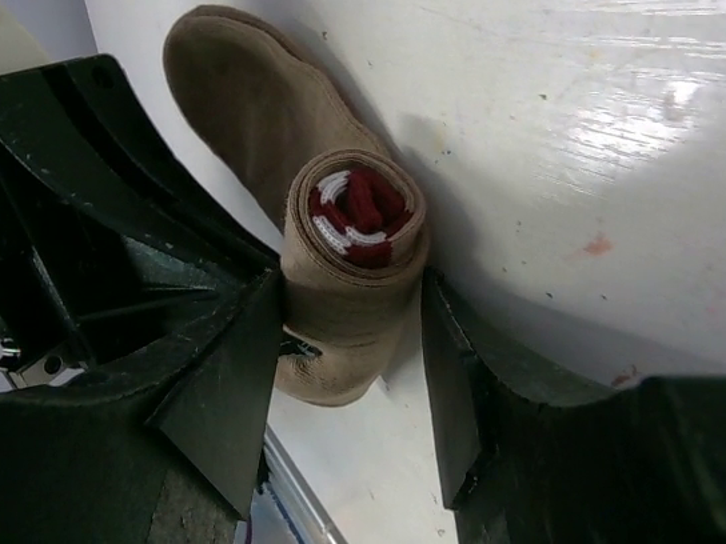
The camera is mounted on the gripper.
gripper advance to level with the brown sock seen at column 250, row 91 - 0.077 m.
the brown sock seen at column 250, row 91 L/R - Left.
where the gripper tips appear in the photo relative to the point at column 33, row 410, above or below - Above.
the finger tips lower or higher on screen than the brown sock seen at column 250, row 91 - Lower.
